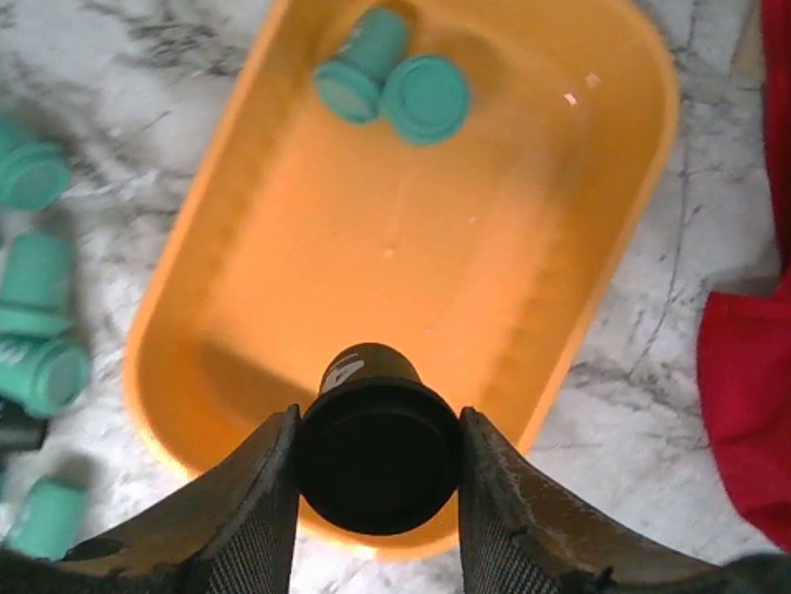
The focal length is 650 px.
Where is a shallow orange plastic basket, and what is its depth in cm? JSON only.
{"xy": [469, 250], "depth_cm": 31.8}
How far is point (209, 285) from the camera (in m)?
0.304
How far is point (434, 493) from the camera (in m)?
0.134
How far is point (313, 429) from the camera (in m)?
0.130
